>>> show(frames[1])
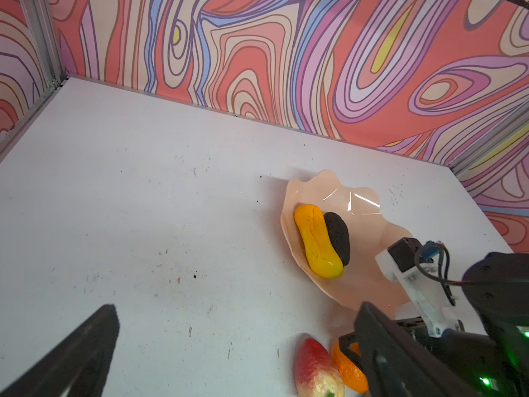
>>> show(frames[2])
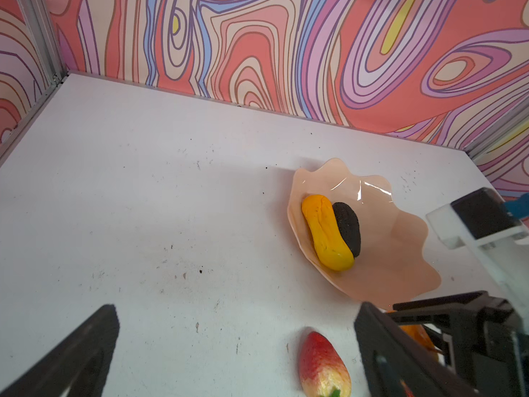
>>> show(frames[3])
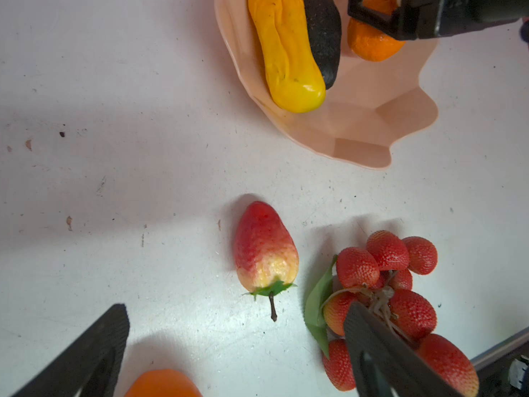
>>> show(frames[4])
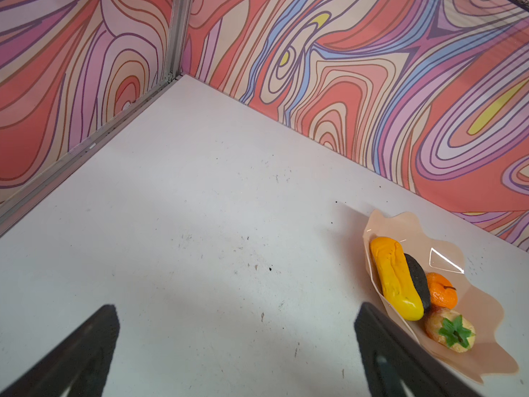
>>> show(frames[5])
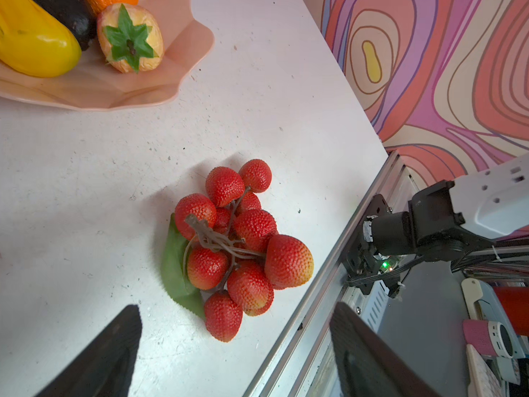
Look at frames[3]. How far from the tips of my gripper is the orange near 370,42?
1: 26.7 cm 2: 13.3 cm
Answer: 1
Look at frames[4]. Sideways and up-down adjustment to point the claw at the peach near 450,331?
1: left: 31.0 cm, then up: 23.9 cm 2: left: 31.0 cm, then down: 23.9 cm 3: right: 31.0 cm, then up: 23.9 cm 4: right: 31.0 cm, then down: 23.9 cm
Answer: 4
